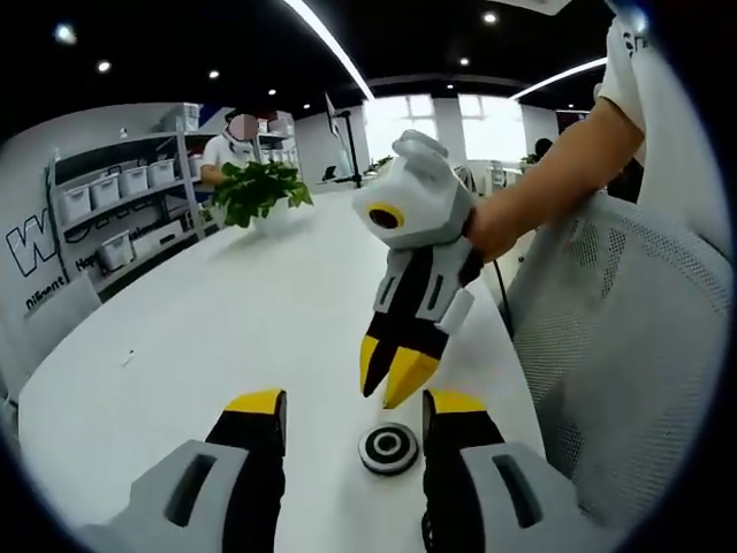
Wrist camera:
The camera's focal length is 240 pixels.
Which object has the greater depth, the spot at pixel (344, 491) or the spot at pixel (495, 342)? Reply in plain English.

Of the pair the spot at pixel (344, 491) and the spot at pixel (495, 342), the one farther out is the spot at pixel (495, 342).

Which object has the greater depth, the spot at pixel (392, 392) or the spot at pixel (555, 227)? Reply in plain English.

Of the pair the spot at pixel (392, 392) and the spot at pixel (555, 227), the one farther out is the spot at pixel (555, 227).

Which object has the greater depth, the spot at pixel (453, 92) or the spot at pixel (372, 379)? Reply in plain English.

Of the pair the spot at pixel (453, 92) and the spot at pixel (372, 379), the one farther out is the spot at pixel (453, 92).

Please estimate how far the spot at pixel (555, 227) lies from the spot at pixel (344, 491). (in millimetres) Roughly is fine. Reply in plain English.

The spot at pixel (555, 227) and the spot at pixel (344, 491) are 340 millimetres apart.

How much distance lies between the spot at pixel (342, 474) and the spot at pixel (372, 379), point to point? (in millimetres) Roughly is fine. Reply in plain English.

The distance separating the spot at pixel (342, 474) and the spot at pixel (372, 379) is roughly 82 millimetres.

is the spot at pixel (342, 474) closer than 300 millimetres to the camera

yes

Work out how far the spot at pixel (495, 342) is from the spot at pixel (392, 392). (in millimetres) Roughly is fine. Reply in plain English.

The straight-line distance between the spot at pixel (495, 342) and the spot at pixel (392, 392) is 156 millimetres.

